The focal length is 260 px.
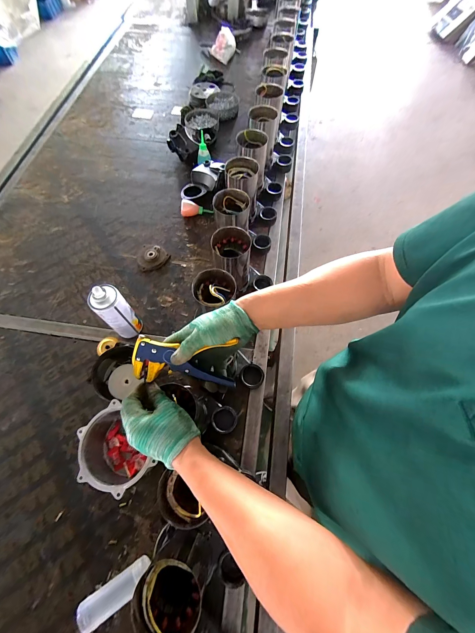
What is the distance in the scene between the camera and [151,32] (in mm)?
1305

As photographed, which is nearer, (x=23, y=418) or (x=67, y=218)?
(x=23, y=418)

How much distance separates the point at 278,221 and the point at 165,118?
26.97 inches

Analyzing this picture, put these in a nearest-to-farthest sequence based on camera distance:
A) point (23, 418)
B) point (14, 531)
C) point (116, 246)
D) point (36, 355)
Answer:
1. point (14, 531)
2. point (23, 418)
3. point (36, 355)
4. point (116, 246)

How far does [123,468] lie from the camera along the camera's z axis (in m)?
0.534

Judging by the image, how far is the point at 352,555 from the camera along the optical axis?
262 mm

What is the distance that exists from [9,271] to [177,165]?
64.8 cm

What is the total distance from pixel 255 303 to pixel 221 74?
132.0cm

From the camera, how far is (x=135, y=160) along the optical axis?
955mm

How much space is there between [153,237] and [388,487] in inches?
31.78

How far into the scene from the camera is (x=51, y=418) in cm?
57.8

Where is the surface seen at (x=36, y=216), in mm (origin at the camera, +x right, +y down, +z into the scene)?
(-656, -324, 827)

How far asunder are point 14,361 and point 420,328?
2.750ft

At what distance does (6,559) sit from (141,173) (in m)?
1.072

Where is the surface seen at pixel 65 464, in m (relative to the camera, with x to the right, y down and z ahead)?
(-0.371, 0.319, 0.537)

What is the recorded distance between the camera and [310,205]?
6.284ft

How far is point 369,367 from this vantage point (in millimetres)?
333

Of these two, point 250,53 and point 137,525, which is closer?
point 137,525

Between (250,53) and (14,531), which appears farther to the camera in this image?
(250,53)

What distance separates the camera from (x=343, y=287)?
389 millimetres

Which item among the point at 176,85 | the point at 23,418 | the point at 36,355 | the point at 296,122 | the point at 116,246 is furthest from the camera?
the point at 176,85

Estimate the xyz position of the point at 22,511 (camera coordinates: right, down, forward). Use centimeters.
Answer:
(-43.6, 39.5, 50.3)

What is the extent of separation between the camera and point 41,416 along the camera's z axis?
580 millimetres
